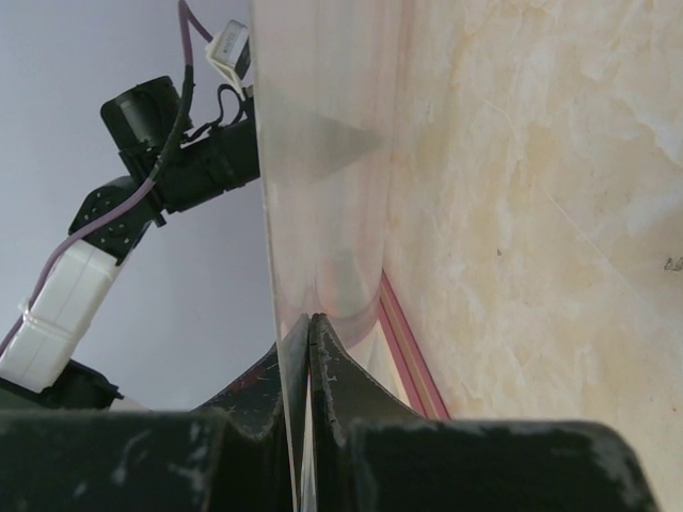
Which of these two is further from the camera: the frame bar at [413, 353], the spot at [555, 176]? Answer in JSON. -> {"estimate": "frame bar at [413, 353]"}
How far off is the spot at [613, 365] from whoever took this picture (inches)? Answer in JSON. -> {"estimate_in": 6}
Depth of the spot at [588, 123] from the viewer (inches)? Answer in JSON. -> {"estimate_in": 7}
